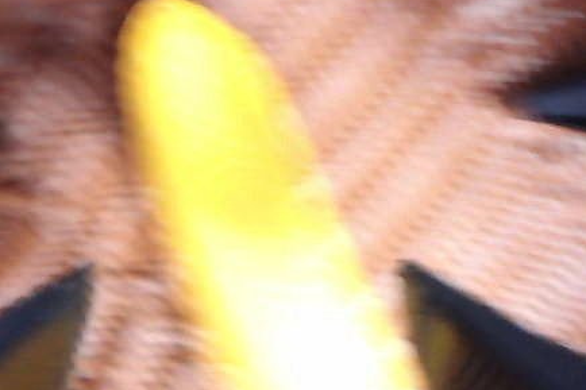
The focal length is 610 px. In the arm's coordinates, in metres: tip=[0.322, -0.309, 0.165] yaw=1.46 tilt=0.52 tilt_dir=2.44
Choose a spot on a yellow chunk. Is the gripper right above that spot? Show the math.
Yellow chunk: at (250, 267)
Going straight down, the gripper lands at: (200, 264)
Offset right in the image ≈ 0.014 m
Offset up in the image ≈ -0.001 m
Image right, in the arm's axes = (cos(yaw), sin(yaw)) = (cos(1.46), sin(1.46)) = (0.111, 0.994)
Image up, in the arm's axes = (-sin(yaw), cos(yaw)) = (-0.994, 0.111)
Move = offset right * image right + offset up * image up = 0.014 * (0.111, 0.994) + (-0.001) * (-0.994, 0.111) = (0.003, 0.014) m
Target = tip + move = (0.322, -0.309) + (0.003, 0.014) = (0.325, -0.295) m
Distance to move = sqrt(0.003^2 + 0.014^2) = 0.014 m
Lined up (within 0.02 m)? 0.014 < 0.02, so yes
